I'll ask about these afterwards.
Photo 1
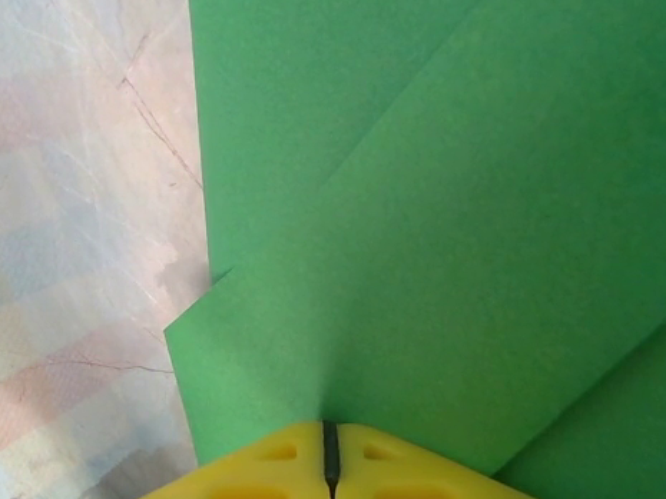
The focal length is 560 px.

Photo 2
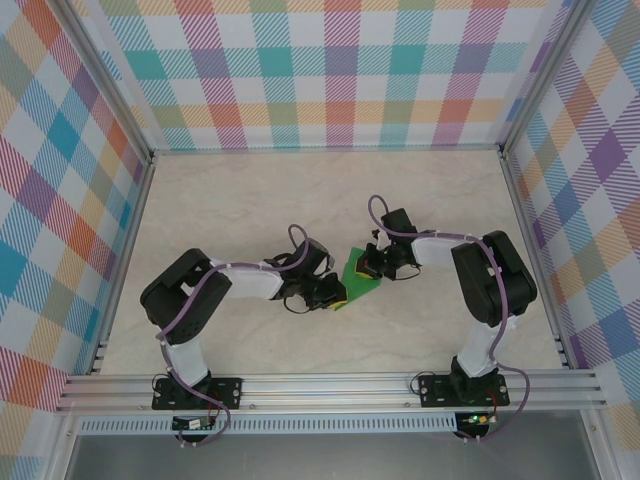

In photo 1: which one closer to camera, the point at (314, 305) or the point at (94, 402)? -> the point at (314, 305)
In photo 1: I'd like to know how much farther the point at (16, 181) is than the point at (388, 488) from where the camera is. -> ~2.8 inches
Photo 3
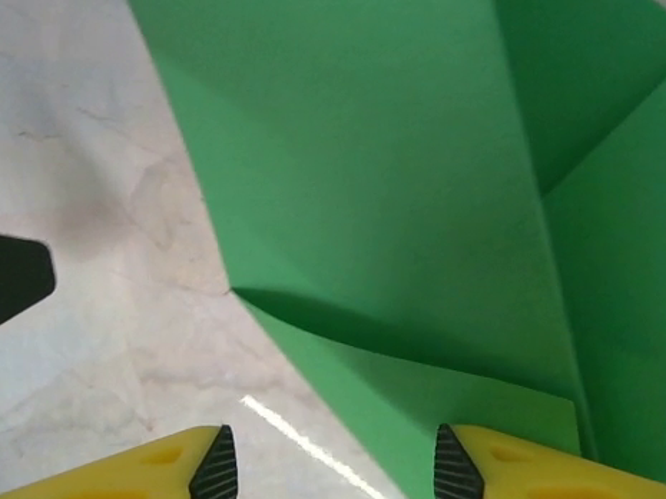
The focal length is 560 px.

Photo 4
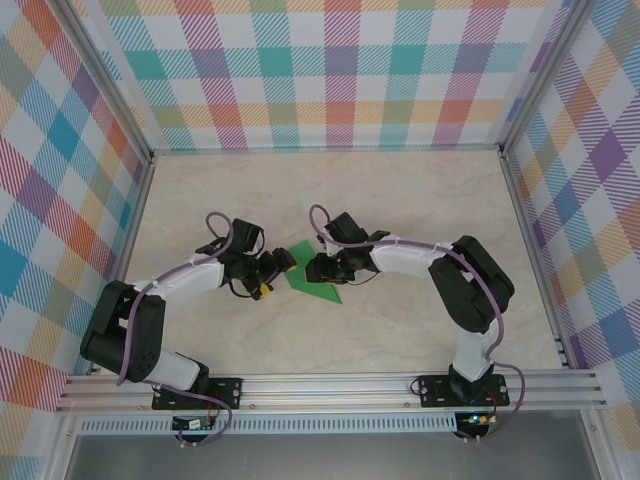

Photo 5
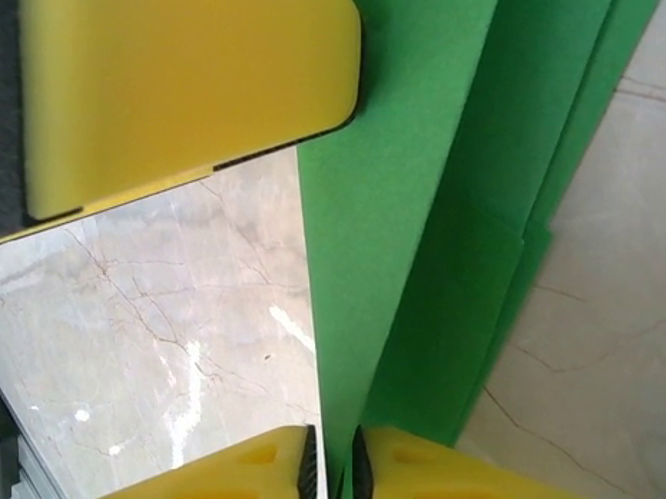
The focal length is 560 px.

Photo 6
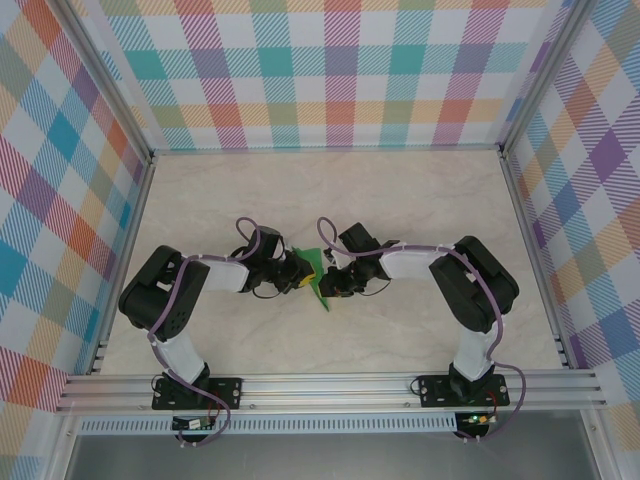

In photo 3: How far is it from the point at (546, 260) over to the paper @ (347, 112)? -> ~1.9 inches
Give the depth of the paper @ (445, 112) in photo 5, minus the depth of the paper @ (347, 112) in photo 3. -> -1.8 inches
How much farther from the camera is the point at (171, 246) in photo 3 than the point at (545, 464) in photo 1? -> 3.7 inches
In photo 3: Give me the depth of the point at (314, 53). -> ~4.6 inches
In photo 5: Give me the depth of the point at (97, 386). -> ~8.1 inches
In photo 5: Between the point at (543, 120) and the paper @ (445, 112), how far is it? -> ~0.5 inches
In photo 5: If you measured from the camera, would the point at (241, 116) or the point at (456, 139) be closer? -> the point at (241, 116)
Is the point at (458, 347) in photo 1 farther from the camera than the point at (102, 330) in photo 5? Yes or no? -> no
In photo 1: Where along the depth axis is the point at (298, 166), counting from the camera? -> ~3.0 inches
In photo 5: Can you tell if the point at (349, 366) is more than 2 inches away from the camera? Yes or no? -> yes
